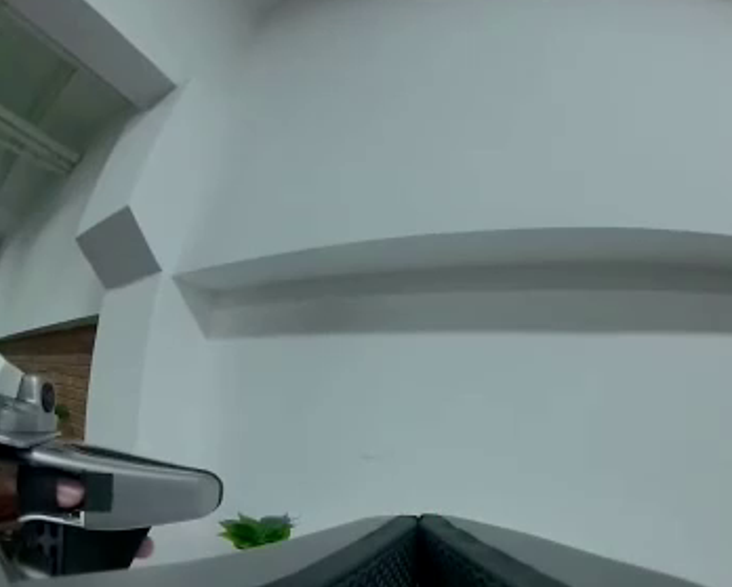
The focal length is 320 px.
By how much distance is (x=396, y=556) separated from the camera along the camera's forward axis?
76 mm

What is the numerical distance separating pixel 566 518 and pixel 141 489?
70.6cm

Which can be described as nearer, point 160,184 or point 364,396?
point 364,396

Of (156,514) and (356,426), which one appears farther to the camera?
(356,426)

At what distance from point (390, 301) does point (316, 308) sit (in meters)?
0.209

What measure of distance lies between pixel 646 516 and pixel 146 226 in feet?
4.740

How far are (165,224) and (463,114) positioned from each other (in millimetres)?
873

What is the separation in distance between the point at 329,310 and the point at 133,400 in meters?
0.629

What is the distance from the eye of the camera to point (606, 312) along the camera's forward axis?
574 mm

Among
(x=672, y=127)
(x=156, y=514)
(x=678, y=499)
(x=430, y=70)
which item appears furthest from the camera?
(x=430, y=70)

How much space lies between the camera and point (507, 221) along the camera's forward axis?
0.567 meters

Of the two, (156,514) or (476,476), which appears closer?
(156,514)

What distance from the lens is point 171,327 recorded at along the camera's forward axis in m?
0.915

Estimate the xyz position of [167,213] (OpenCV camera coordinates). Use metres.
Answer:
(-0.606, -0.261, 0.935)

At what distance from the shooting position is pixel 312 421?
2.481ft

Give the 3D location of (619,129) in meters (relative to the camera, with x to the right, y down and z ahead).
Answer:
(0.522, -0.389, 0.547)

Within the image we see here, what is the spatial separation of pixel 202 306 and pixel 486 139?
946mm

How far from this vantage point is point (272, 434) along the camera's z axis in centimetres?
79.1

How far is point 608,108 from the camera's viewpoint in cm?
57.4

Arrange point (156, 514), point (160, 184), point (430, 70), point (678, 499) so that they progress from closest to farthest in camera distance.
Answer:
point (156, 514) → point (678, 499) → point (430, 70) → point (160, 184)

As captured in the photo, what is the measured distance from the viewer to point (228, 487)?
0.795 m

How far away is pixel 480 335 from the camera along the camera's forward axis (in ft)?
2.190

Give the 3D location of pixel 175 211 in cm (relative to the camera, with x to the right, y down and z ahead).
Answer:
(-59.3, -27.1, 96.1)
